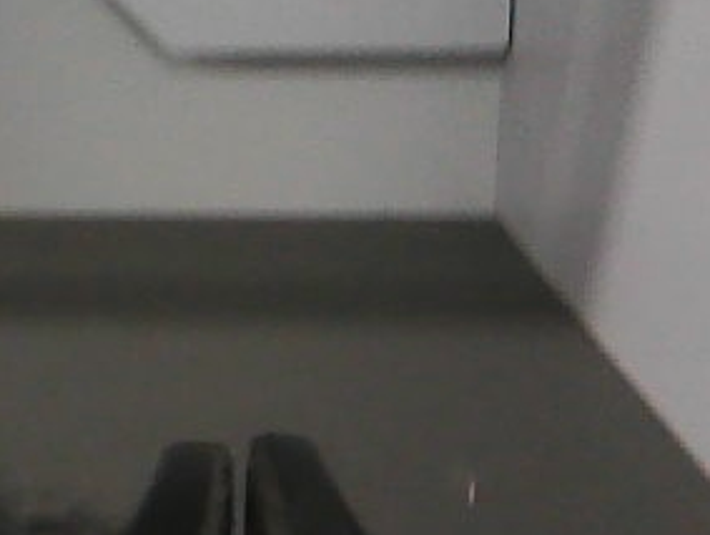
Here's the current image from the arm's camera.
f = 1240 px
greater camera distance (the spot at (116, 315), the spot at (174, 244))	the spot at (174, 244)
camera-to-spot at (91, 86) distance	98 cm
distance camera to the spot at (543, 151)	84 cm
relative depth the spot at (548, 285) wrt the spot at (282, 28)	-15 cm
